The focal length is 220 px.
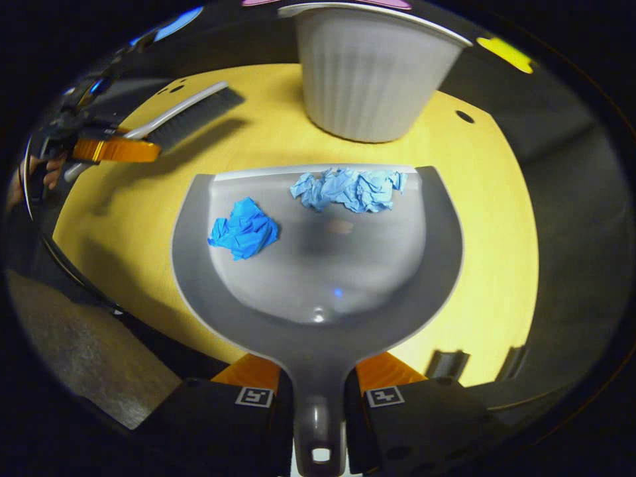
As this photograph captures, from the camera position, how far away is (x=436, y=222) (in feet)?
0.49

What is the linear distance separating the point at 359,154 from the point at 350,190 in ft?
0.43

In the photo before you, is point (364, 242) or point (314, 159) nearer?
point (364, 242)

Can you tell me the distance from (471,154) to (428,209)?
24.9 centimetres

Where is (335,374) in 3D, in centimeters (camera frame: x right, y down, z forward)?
(0.9, 7.8, 8.7)

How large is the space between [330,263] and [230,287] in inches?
3.24

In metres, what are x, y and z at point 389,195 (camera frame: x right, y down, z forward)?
(0.059, -0.040, 0.166)

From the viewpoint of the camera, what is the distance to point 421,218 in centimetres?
16.2

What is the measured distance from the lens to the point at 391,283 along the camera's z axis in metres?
0.15

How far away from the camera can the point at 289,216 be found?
0.563ft

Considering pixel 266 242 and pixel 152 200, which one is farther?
pixel 152 200

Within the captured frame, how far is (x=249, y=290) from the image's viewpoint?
0.15 meters

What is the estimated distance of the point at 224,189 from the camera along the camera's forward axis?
0.569ft

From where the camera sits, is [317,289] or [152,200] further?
[152,200]

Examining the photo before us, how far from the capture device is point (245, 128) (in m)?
0.29

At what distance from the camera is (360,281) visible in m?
0.15

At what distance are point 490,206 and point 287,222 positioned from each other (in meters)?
0.29

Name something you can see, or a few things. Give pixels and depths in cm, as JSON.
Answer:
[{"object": "paler wad", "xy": [353, 189], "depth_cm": 17.0}]
